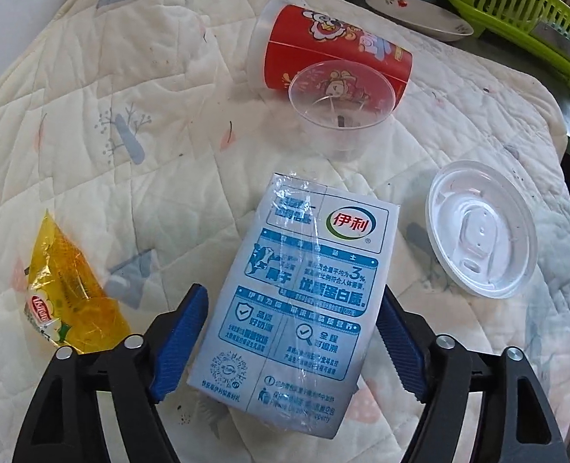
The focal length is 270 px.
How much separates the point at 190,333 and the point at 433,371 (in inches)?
3.51

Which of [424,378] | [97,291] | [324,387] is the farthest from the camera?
[97,291]

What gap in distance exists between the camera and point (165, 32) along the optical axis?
0.500 ft

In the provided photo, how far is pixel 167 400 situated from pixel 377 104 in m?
0.245

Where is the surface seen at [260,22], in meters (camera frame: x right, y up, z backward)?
(-0.018, 0.147, -0.144)

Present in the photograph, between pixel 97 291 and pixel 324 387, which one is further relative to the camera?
pixel 97 291

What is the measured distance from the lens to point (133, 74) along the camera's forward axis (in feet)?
0.536

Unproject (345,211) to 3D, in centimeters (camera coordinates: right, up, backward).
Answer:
(2.7, 0.9, -11.5)

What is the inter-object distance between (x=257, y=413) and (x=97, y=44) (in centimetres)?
27.4

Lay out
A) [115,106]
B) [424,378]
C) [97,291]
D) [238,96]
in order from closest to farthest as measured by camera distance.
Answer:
1. [424,378]
2. [97,291]
3. [115,106]
4. [238,96]

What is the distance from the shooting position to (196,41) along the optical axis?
18.2 centimetres

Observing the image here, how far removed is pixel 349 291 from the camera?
3.99 inches

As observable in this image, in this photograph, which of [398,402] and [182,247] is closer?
[398,402]

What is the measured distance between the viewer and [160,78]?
17.6 cm

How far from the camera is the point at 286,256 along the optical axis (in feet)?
0.361

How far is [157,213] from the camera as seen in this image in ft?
0.569

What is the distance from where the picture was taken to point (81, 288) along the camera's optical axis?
0.130m

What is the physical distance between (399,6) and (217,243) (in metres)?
0.496

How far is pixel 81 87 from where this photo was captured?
0.149 meters

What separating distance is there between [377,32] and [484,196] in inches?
9.14

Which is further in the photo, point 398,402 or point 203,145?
point 203,145

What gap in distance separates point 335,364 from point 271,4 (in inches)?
8.88

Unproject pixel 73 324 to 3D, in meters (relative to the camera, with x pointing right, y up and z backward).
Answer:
(-0.119, -0.054, -0.107)
